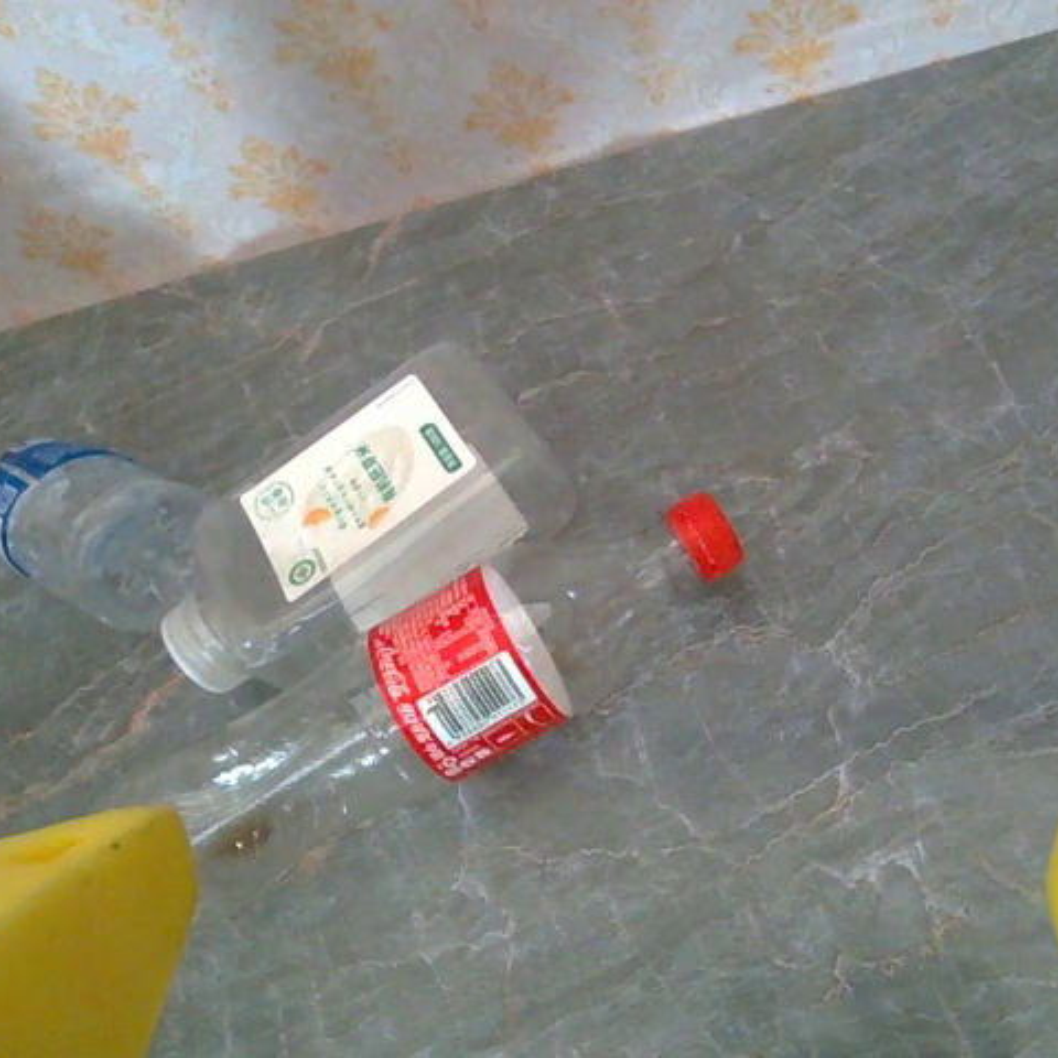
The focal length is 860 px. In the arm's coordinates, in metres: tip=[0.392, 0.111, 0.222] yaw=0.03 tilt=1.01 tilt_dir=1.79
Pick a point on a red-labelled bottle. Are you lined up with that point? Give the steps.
Red-labelled bottle: at (457, 673)
Going straight down, the gripper lands at: (812, 959)
Offset right in the image ≈ -0.097 m
Offset up in the image ≈ 0.080 m
Image right, in the arm's axes = (cos(yaw), sin(yaw)) = (cos(0.03), sin(0.03)) = (1.000, 0.030)
Image up, in the arm's axes = (-sin(yaw), cos(yaw)) = (-0.030, 1.000)
Move = offset right × image right + offset up × image up = -0.097 × (1.000, 0.030) + 0.080 × (-0.030, 1.000) = (-0.099, 0.077) m
Goal = tip + move = (0.392, 0.111) + (-0.099, 0.077) = (0.293, 0.188) m
Distance to move = √((-0.099)² + 0.077²) = 0.125 m
Lined up (within 0.02 m)? 0.125 ≥ 0.02, so no
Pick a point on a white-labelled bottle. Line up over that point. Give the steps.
White-labelled bottle: at (369, 519)
Going straight down, the gripper lands at: (812, 959)
Offset right in the image ≈ -0.143 m
Offset up in the image ≈ 0.147 m
Image right, in the arm's axes = (cos(yaw), sin(yaw)) = (cos(0.03), sin(0.03)) = (1.000, 0.030)
Image up, in the arm's axes = (-sin(yaw), cos(yaw)) = (-0.030, 1.000)
Move = offset right × image right + offset up × image up = -0.143 × (1.000, 0.030) + 0.147 × (-0.030, 1.000) = (-0.147, 0.143) m
Goal = tip + move = (0.392, 0.111) + (-0.147, 0.143) = (0.245, 0.254) m
Distance to move = √((-0.147)² + 0.143²) = 0.205 m
Lined up already (within 0.02 m)? 0.205 ≥ 0.02, so no
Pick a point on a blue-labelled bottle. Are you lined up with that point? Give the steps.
Blue-labelled bottle: at (69, 519)
Going straight down, the gripper lands at: (812, 959)
Offset right in the image ≈ -0.266 m
Offset up in the image ≈ 0.156 m
Image right, in the arm's axes = (cos(yaw), sin(yaw)) = (cos(0.03), sin(0.03)) = (1.000, 0.030)
Image up, in the arm's axes = (-sin(yaw), cos(yaw)) = (-0.030, 1.000)
Move = offset right × image right + offset up × image up = -0.266 × (1.000, 0.030) + 0.156 × (-0.030, 1.000) = (-0.271, 0.148) m
Goal = tip + move = (0.392, 0.111) + (-0.271, 0.148) = (0.121, 0.259) m
Distance to move = √((-0.271)² + 0.148²) = 0.309 m
Lined up (within 0.02 m)? 0.309 ≥ 0.02, so no
